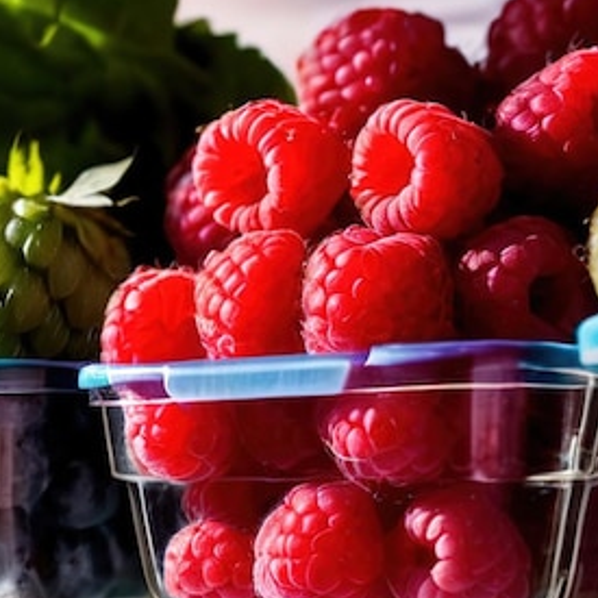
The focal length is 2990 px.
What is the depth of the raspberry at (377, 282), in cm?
42.5
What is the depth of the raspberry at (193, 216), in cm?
48.5
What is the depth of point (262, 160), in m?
0.449
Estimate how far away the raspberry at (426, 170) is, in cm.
43.3
